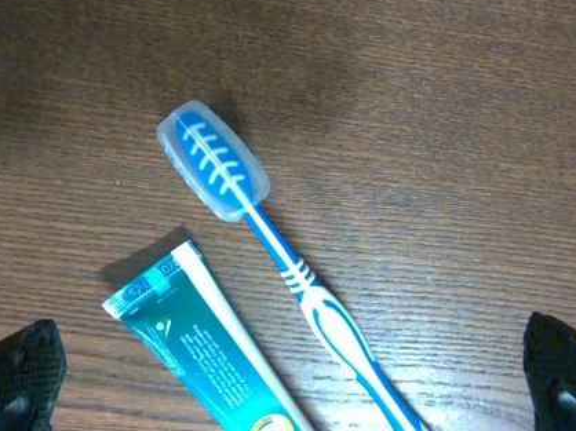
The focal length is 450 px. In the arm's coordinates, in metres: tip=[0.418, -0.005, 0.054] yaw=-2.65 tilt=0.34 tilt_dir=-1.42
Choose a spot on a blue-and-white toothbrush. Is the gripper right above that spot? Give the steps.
Blue-and-white toothbrush: at (215, 163)
Spot straight below the gripper: (257, 263)
Error right in the image ≈ -0.013 m
Error up in the image ≈ 0.037 m
Image right, in the arm's axes = (cos(yaw), sin(yaw)) = (cos(-2.65), sin(-2.65)) = (-0.882, -0.472)
Image up, in the arm's axes = (-sin(yaw), cos(yaw)) = (0.472, -0.882)
Move = error right × image right + error up × image up = -0.013 × (-0.882, -0.472) + 0.037 × (0.472, -0.882) = (0.029, -0.026) m
Goal = tip + move = (0.418, -0.005) + (0.029, -0.026) = (0.447, -0.031) m
Distance to move = √(0.029² + (-0.026)²) = 0.039 m
Lined up (within 0.02 m)? 0.039 ≥ 0.02, so no
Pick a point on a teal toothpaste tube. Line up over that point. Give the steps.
Teal toothpaste tube: at (172, 307)
Spot straight below the gripper: (257, 263)
Error right in the image ≈ -0.028 m
Error up in the image ≈ -0.011 m
Image right, in the arm's axes = (cos(yaw), sin(yaw)) = (cos(-2.65), sin(-2.65)) = (-0.882, -0.472)
Image up, in the arm's axes = (-sin(yaw), cos(yaw)) = (0.472, -0.882)
Move = error right × image right + error up × image up = -0.028 × (-0.882, -0.472) + (-0.011) × (0.472, -0.882) = (0.020, 0.023) m
Goal = tip + move = (0.418, -0.005) + (0.020, 0.023) = (0.438, 0.018) m
Distance to move = √(0.020² + 0.023²) = 0.030 m
Lined up already (within 0.02 m)? 0.030 ≥ 0.02, so no
